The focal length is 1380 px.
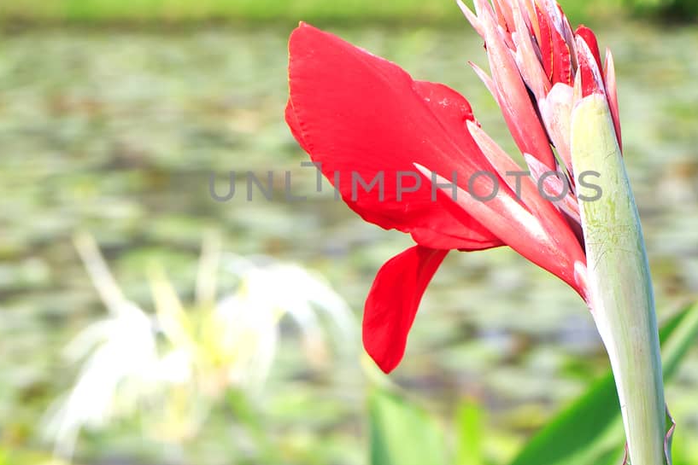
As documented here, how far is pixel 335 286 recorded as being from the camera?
3509 millimetres

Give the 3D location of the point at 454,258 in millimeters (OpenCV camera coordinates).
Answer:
(291, 73, 3796)

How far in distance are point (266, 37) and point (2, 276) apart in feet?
11.7

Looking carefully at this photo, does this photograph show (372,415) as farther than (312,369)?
No

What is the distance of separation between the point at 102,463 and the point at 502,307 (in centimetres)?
111

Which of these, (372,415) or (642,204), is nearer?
(372,415)

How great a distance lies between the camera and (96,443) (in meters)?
2.73

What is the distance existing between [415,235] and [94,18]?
692 centimetres

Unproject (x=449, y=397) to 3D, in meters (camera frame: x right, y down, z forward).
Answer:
(0.21, 0.34, 2.86)

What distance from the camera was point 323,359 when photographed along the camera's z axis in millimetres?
2940

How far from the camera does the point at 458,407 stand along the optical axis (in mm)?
2803

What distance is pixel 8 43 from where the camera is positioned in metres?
6.92

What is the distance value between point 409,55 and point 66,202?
2.46m

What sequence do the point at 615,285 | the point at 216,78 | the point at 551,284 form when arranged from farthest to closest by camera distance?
the point at 216,78, the point at 551,284, the point at 615,285

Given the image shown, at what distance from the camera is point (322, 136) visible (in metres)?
0.51

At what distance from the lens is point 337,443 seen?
2.60m

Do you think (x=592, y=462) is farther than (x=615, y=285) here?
Yes

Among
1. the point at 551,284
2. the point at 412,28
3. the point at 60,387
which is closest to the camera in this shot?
the point at 60,387

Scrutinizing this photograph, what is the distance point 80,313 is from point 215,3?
4.13m

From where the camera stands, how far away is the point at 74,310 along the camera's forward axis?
3.36m

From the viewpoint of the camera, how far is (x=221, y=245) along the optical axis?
382 centimetres

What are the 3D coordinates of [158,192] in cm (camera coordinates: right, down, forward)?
(-59, -13, 435)

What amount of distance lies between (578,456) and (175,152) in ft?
12.7
